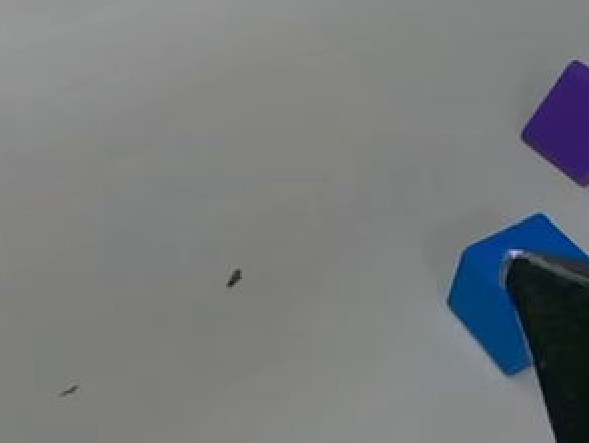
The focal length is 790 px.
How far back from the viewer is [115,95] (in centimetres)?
30.7

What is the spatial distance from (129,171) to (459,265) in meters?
0.120

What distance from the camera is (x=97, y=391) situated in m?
0.223

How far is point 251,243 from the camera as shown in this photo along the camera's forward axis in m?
0.262

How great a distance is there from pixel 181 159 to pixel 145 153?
1.4cm

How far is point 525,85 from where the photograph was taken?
320mm

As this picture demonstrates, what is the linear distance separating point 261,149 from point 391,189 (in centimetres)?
4.9

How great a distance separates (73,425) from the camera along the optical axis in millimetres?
215

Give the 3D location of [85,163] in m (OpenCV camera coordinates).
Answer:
(-0.077, -0.021, 0.282)

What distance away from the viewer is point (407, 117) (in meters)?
0.305

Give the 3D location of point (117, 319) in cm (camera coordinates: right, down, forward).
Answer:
(-5.5, 3.0, 23.9)

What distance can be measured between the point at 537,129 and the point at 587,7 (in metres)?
0.092

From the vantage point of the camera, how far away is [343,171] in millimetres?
286

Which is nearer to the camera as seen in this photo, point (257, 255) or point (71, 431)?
point (71, 431)

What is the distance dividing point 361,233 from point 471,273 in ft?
0.150

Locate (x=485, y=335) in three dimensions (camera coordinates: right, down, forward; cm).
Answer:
(5.4, 3.3, 23.9)

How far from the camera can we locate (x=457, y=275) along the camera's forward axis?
23.9cm

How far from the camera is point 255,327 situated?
9.50 inches

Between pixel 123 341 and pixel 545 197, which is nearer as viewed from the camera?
pixel 123 341

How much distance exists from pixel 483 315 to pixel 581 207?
68 mm
